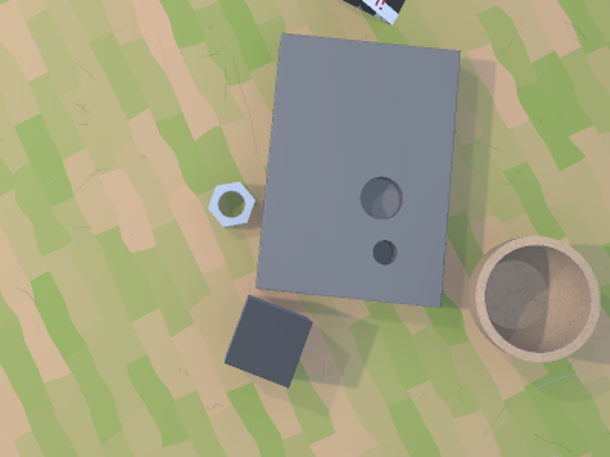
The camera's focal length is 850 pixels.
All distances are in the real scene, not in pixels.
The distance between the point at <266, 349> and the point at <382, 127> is 11 cm.
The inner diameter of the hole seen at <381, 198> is 2 cm.
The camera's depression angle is 86°.
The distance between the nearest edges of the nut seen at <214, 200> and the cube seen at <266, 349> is 3 cm.
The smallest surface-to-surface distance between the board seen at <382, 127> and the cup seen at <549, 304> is 1 cm.
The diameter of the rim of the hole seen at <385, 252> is 1 cm.
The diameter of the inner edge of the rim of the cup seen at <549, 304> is 4 cm.
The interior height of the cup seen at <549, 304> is 3 cm.
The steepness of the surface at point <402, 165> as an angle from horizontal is 0°.
